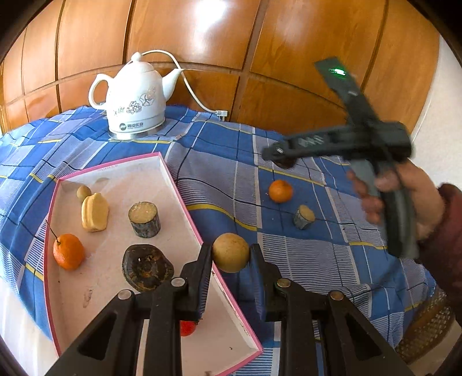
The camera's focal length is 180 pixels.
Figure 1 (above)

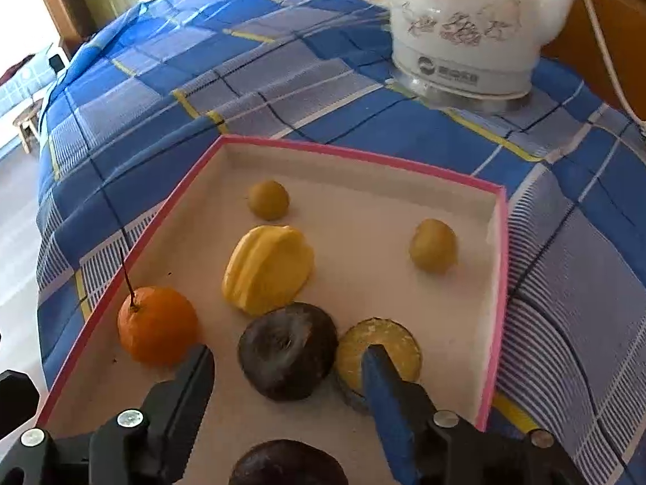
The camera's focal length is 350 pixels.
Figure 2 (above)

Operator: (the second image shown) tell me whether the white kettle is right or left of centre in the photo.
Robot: right
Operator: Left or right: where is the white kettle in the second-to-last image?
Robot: left
